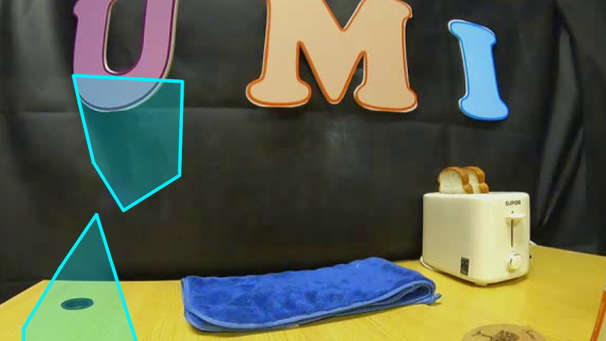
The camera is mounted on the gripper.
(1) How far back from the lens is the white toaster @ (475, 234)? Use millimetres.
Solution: ~462 mm.
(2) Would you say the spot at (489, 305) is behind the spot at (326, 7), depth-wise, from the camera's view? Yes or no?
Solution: No.
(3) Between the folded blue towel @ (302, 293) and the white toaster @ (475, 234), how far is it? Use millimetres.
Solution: ~281 mm.
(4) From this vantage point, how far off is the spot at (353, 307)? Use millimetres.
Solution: ~371 mm.
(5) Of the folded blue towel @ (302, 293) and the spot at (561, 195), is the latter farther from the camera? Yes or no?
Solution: Yes.
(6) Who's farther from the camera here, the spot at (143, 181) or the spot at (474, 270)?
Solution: The spot at (143, 181).
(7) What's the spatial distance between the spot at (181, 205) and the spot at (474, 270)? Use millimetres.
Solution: ~493 mm.
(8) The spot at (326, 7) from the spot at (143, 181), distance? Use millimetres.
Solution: ~510 mm.
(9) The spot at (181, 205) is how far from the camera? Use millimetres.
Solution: ~557 mm.
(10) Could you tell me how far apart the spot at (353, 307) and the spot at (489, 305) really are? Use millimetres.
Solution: ~183 mm.
